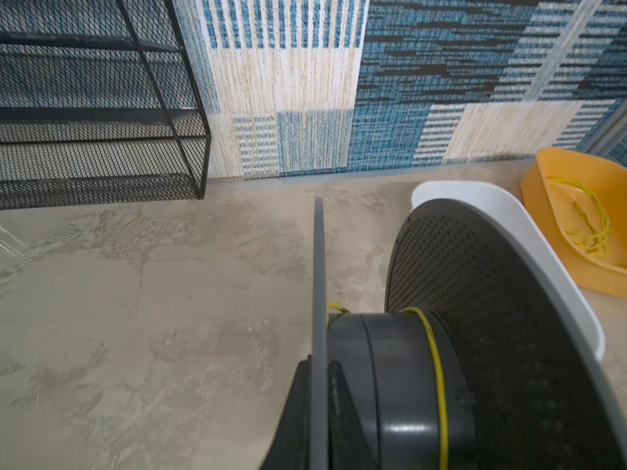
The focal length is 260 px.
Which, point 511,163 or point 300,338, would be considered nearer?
point 300,338

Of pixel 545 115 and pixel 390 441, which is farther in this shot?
pixel 545 115

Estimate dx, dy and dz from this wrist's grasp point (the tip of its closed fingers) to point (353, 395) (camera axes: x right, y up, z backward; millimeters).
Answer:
(13, -8, -5)

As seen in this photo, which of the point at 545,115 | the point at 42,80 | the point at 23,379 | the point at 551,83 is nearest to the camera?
the point at 23,379

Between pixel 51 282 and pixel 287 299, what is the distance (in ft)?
0.994

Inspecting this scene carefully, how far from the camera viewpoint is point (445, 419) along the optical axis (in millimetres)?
97

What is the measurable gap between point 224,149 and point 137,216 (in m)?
0.167

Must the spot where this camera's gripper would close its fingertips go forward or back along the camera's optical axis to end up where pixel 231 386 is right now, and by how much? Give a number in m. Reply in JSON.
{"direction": "forward", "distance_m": 0.194}

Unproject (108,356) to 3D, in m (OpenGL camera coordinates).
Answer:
(-0.227, -0.126, -0.304)

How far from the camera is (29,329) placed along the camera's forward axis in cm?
31.8

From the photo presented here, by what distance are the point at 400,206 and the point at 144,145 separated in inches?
16.23

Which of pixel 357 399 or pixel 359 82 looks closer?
pixel 357 399

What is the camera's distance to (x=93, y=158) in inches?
15.83

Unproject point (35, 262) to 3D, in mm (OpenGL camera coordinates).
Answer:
(-374, -35, -368)

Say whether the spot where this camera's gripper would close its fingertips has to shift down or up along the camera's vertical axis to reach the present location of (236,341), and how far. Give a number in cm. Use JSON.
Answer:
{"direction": "down", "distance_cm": 6.9}

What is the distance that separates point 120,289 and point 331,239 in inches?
11.28

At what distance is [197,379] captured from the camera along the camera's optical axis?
293mm

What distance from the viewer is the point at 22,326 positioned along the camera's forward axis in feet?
1.051

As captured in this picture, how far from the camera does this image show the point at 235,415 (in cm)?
27.6

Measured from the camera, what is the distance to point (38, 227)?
403 mm

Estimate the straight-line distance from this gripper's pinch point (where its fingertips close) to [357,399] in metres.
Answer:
0.017

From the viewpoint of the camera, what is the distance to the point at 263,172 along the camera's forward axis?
1.628 feet

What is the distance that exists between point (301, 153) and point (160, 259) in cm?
27.6

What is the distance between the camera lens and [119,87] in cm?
35.8

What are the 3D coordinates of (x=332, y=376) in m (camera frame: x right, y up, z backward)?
(0.006, -0.042, -0.085)

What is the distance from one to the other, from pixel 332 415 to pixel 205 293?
0.315m

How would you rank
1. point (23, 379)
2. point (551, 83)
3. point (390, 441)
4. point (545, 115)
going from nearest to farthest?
point (390, 441)
point (23, 379)
point (551, 83)
point (545, 115)
